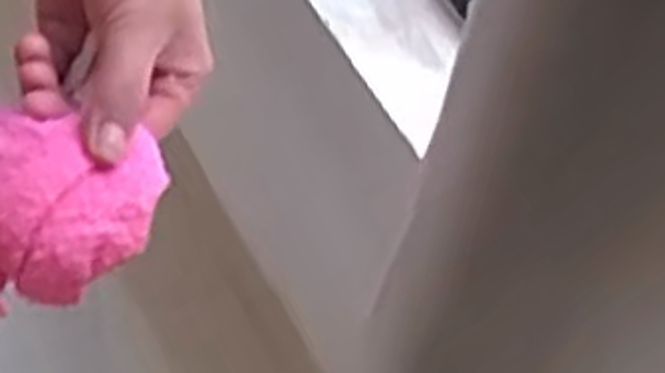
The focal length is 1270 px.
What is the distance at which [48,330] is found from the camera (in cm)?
143.7

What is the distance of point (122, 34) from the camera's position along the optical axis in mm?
498

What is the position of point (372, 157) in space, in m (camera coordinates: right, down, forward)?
(0.026, -0.019, 0.835)

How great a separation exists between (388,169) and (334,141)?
0.08 m

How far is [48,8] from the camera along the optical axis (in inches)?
21.47

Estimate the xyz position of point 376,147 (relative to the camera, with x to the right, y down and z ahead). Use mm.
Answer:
(28, -25, 828)

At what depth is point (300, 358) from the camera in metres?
1.18

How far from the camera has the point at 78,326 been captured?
4.699 ft

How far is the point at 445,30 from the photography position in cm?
83.0

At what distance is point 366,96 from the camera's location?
0.82 meters

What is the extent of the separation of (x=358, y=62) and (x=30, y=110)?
35.5cm

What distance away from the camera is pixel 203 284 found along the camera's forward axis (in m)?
1.27

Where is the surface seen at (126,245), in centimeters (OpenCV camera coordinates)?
(-7.9, 2.2, 48.0)

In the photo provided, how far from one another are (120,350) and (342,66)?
0.69 meters

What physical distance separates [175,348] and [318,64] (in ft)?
1.75

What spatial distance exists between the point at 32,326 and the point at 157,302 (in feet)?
0.66

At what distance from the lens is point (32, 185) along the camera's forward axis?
472 mm
